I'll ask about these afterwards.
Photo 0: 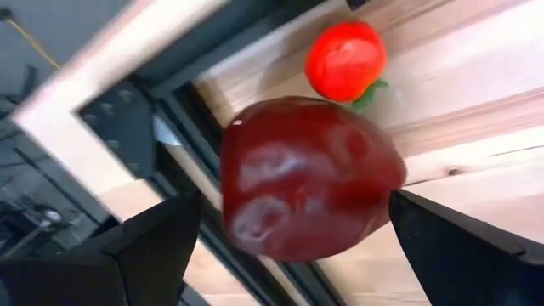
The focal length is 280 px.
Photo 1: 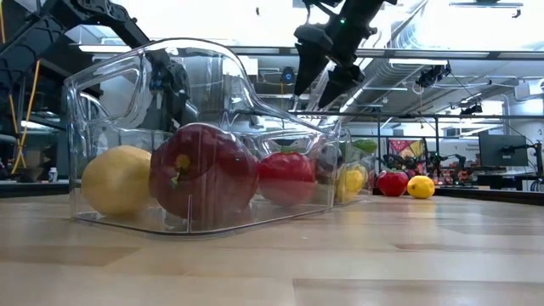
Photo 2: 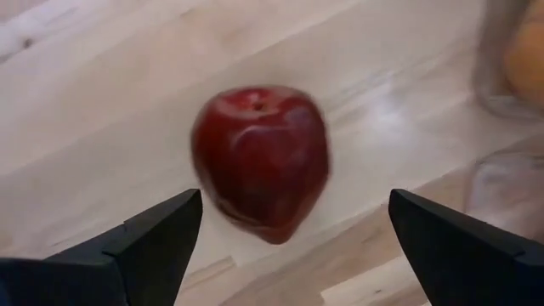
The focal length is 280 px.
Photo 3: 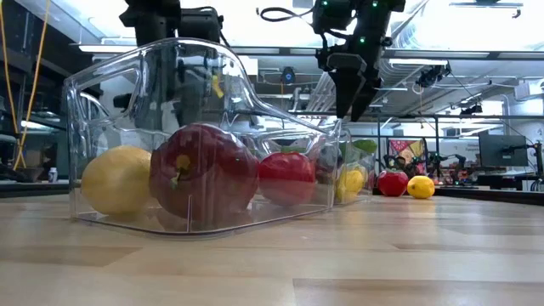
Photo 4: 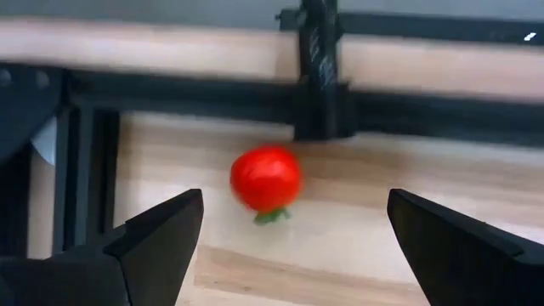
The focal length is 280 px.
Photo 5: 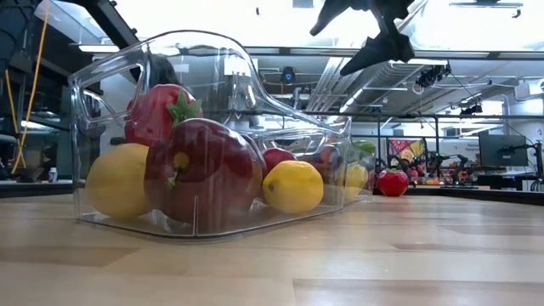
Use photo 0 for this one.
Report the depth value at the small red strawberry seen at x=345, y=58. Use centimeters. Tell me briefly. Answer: The small red strawberry seen at x=345, y=58 sits about 10.8 cm away.
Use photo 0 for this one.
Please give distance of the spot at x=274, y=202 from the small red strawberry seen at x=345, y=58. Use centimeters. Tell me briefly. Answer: Around 6.2 cm, point to point.
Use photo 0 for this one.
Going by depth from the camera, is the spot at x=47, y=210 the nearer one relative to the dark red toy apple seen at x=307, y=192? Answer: No
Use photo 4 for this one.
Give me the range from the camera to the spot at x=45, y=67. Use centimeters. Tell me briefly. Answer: Around 13.5 cm.
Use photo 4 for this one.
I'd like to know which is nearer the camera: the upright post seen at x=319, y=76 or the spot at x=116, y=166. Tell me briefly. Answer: It's the upright post seen at x=319, y=76.
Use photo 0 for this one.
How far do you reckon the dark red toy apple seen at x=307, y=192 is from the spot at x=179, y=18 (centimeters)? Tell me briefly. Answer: 11.3 cm
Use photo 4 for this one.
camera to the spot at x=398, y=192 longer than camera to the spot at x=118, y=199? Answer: No
